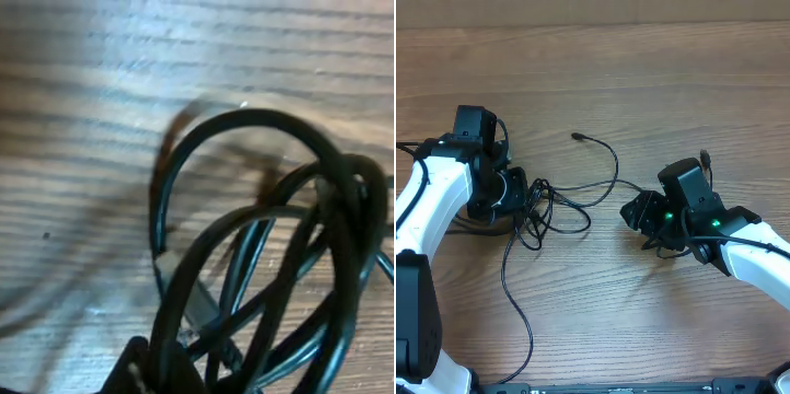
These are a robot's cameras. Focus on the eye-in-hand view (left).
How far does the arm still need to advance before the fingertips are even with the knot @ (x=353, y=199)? 27 millimeters more.
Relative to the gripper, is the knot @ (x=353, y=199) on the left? No.
